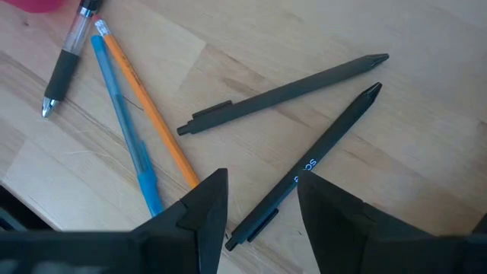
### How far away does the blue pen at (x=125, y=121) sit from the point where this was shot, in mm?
Close to 184 mm.

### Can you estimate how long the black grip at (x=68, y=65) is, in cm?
close to 3.8 cm

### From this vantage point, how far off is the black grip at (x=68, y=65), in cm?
19.0 cm or so.

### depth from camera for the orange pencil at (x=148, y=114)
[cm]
The camera is 18.1 cm from the orange pencil at (x=148, y=114).

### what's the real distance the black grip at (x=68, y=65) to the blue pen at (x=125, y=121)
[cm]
Just about 6.5 cm.

